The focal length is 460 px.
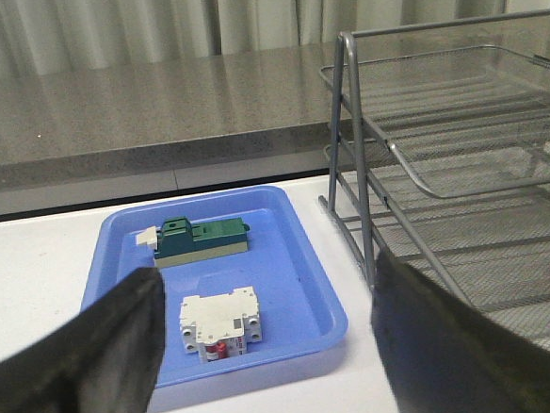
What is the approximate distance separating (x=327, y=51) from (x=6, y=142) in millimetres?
701

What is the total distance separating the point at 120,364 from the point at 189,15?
109.0 centimetres

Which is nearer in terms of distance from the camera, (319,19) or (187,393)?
(187,393)

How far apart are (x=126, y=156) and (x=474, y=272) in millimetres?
489

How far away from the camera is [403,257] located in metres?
0.547

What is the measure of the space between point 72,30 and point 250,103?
1.717 feet

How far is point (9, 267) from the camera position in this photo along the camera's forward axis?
603 mm

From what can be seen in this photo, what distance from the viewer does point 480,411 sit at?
6.6 cm

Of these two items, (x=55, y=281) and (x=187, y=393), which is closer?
(x=187, y=393)

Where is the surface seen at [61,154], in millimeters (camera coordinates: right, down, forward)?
(-309, -76, 671)

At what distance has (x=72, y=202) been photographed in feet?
2.330

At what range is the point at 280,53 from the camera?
1095 millimetres

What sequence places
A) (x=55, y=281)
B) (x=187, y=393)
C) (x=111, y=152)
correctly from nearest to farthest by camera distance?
(x=187, y=393)
(x=55, y=281)
(x=111, y=152)

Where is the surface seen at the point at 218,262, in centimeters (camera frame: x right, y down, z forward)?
(-7.0, 6.9, 57.5)

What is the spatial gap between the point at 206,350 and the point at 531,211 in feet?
1.480

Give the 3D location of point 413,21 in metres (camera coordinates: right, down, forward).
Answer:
(0.367, -0.490, 1.226)

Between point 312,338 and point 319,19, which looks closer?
point 312,338

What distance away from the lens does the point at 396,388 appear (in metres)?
0.106

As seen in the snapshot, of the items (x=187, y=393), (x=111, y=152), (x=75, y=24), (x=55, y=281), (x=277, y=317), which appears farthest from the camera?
(x=75, y=24)

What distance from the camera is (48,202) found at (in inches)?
27.69

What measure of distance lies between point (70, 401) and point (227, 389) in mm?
377

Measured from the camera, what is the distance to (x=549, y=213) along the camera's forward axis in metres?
0.603

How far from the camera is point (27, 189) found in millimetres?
685
